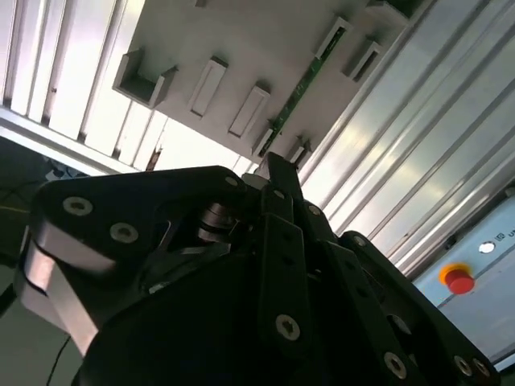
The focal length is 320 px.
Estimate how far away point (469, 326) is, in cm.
43.7
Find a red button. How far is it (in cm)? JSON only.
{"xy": [459, 281], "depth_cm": 36.5}
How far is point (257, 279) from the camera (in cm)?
7.8
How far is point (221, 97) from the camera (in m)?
0.31
